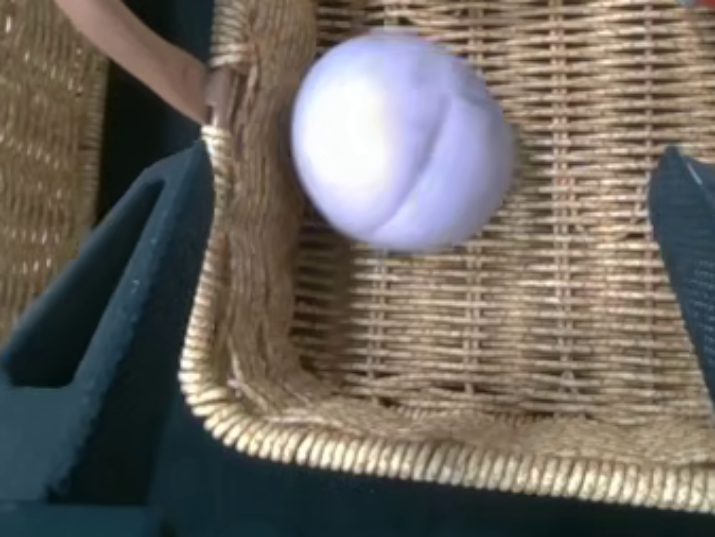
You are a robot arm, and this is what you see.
the ball @ (399, 132) width across ... 7 centimeters
